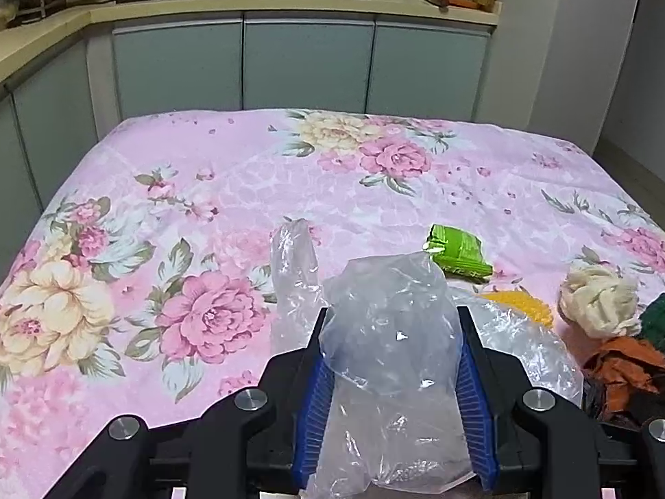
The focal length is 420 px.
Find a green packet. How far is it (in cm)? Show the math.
Position in the image: (456, 249)
Edges: (426, 242), (483, 260)
Size in pixels = sqrt((483 - 426)^2 + (260 - 242)^2) = 60 px
Real size ≈ 4.6 cm
Distance from the camera = focal length * real size / size in pixels = 420 * 4.6 / 60 = 32.2 cm
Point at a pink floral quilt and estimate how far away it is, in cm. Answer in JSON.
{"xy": [136, 299], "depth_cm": 25.3}
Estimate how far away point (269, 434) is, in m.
0.07
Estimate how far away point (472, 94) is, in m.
1.33
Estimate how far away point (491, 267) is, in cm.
32.1
